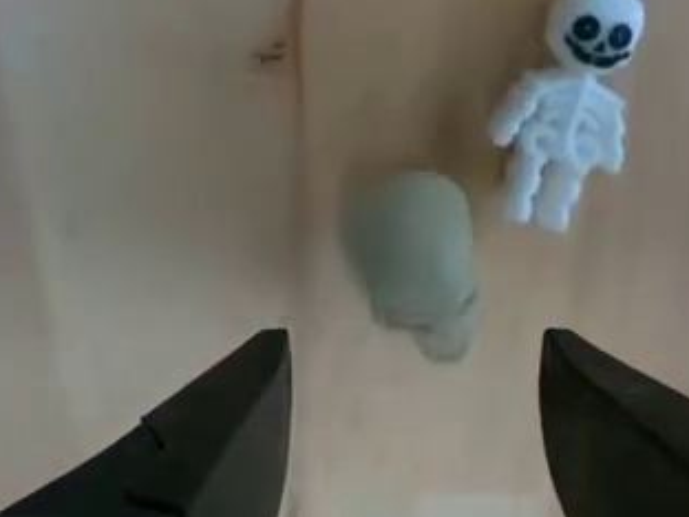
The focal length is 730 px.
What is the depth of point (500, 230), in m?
0.119
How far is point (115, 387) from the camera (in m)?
0.131
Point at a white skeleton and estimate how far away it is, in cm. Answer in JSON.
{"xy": [559, 118], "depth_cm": 10.1}
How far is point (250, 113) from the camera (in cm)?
11.2
